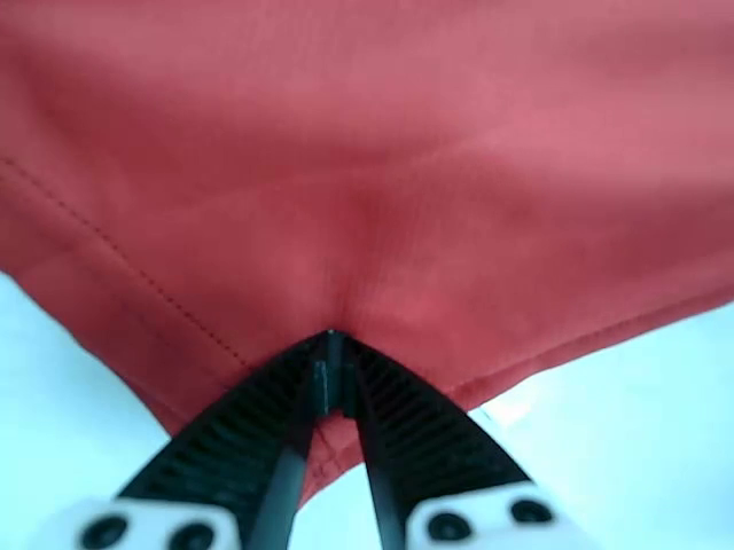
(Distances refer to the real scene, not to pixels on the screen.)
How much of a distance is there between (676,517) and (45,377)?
0.578 ft

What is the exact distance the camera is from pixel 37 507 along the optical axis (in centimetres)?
13.9

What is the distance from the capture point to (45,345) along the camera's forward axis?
11.6 cm

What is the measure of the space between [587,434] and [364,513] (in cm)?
6.5

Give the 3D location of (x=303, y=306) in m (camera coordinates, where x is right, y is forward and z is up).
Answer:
(-0.015, 0.121, -0.007)

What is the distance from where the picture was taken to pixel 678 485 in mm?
147

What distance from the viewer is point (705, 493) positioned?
0.490 feet

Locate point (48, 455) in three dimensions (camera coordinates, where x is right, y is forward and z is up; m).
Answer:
(-0.080, 0.131, -0.045)

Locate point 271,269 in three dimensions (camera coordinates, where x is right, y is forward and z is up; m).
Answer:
(-0.022, 0.117, 0.001)

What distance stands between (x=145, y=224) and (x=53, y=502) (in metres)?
0.086

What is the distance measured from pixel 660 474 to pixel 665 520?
2.1 cm

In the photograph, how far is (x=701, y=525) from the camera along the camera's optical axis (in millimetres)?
156

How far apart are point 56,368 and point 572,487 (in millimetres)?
137

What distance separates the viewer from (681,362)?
127 mm

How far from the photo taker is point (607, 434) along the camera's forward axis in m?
0.137

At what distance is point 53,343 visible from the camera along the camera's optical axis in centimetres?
11.6

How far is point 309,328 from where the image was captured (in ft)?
0.406
